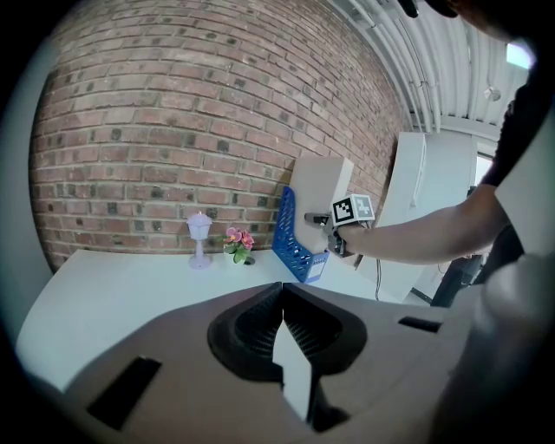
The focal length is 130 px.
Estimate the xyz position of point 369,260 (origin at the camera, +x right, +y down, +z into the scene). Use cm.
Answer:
(98.4, 43.8, 121.3)

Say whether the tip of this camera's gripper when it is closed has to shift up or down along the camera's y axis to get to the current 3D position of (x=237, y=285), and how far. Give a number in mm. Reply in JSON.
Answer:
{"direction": "down", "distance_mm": 151}

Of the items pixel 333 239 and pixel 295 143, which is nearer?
pixel 333 239

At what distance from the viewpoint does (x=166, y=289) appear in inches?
10.76

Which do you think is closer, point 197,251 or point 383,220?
point 197,251

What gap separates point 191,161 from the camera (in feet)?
1.14

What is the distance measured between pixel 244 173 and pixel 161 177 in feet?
0.90

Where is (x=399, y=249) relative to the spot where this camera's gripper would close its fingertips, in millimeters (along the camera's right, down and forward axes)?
(231, 5, 92)

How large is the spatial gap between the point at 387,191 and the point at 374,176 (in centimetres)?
47.7

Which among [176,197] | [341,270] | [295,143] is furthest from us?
[341,270]

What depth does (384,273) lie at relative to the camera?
1.08 m

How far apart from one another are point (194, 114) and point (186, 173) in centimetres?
18.6

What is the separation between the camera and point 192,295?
29.1 centimetres

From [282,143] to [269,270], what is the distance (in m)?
0.50

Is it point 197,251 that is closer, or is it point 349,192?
point 197,251

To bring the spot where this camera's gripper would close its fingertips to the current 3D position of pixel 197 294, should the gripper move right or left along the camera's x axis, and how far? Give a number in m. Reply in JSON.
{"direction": "left", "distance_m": 0.233}

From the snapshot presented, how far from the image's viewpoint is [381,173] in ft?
3.29

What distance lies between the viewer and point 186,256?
1.393ft

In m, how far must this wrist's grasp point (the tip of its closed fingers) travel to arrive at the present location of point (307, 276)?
0.35

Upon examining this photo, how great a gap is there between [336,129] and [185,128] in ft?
2.21

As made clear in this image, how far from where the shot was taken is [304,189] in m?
0.46

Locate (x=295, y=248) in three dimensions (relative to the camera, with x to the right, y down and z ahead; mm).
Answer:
(63, 107, 481)

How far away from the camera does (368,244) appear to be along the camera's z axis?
259 millimetres

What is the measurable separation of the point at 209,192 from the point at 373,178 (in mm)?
1183

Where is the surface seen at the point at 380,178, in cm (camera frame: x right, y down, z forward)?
(94.1, -38.9, 100.4)

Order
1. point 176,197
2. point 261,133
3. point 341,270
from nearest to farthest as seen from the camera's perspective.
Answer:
point 176,197 → point 261,133 → point 341,270

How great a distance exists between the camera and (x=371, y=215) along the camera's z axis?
275 mm
